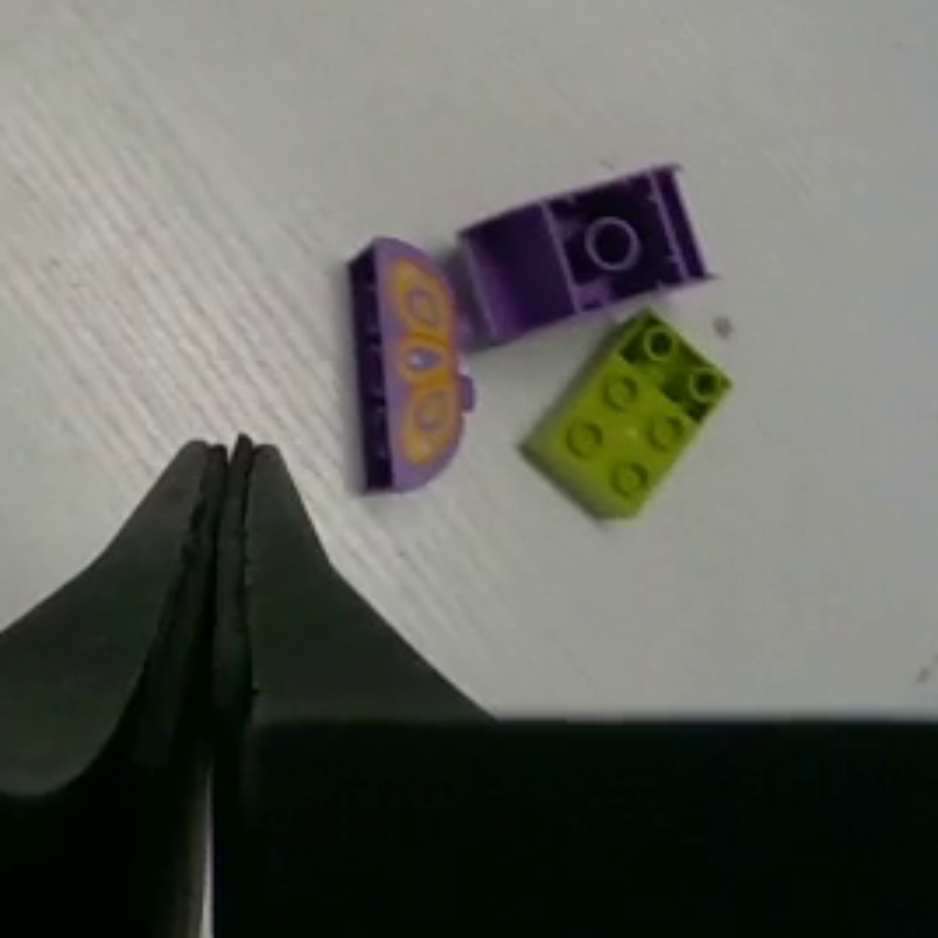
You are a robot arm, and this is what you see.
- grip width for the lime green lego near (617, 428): 3.2cm
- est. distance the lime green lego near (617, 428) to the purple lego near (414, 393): 6.0cm
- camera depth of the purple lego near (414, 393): 33.8cm
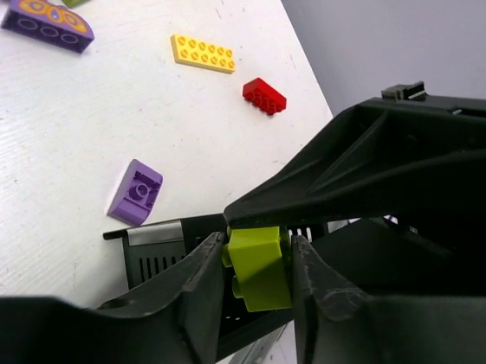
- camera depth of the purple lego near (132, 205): 32.9cm
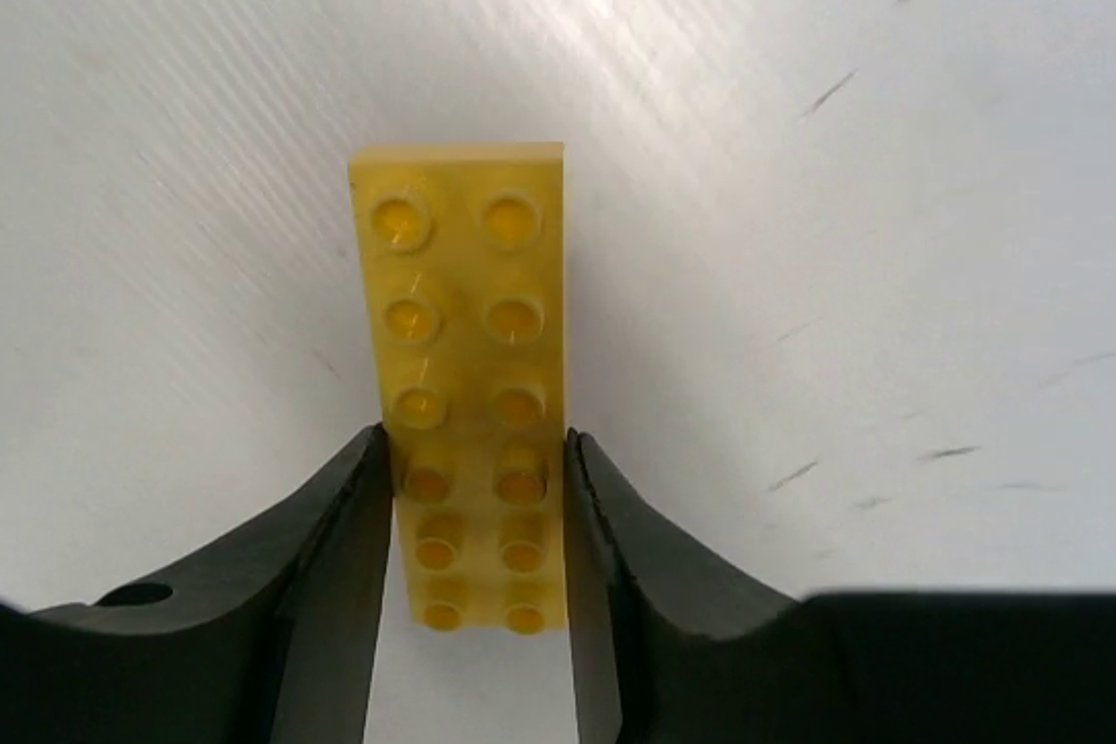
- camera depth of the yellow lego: 12.3cm
